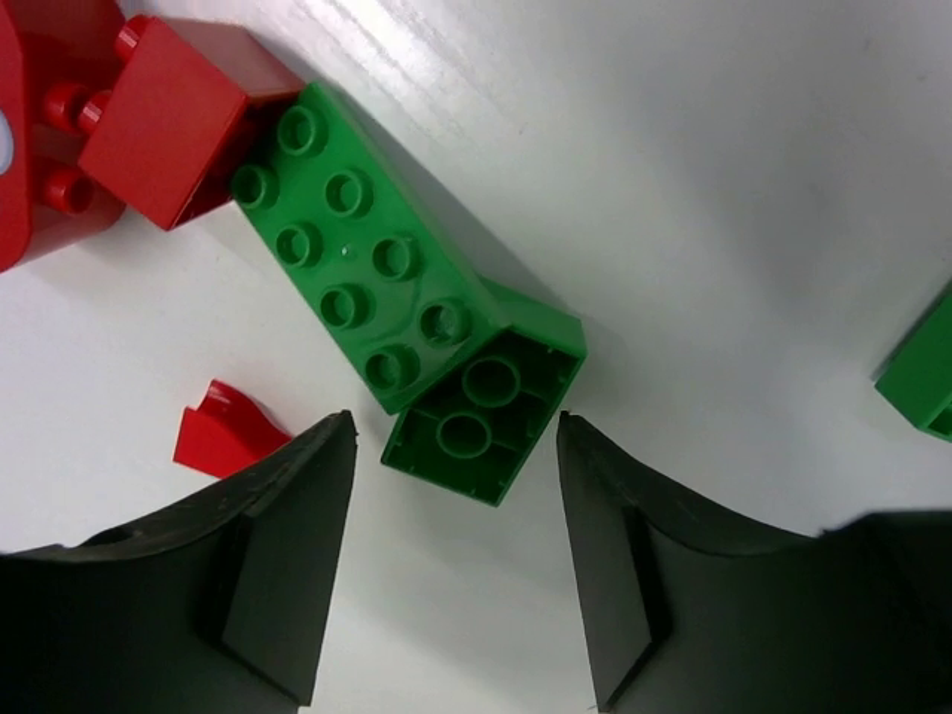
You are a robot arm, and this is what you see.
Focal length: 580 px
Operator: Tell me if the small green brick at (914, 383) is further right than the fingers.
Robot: Yep
